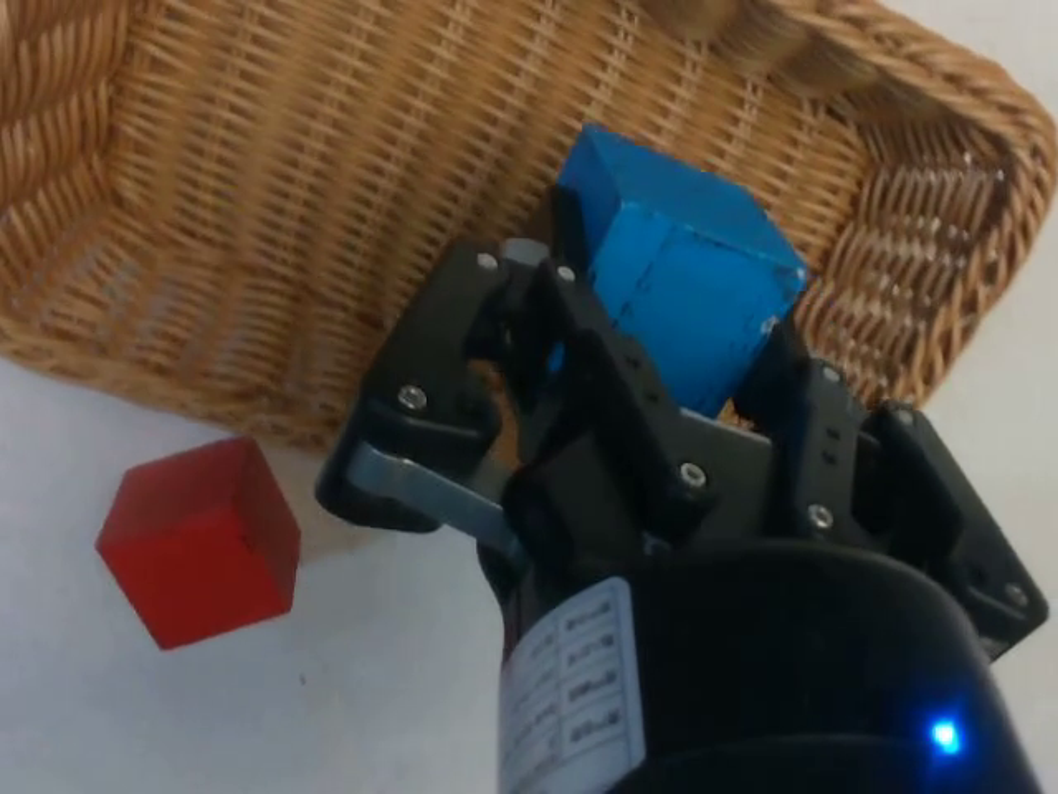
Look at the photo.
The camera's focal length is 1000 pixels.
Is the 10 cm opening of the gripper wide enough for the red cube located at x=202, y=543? Yes
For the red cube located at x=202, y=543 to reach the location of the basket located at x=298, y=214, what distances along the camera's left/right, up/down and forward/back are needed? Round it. 4 cm to the right, 11 cm up and 1 cm back
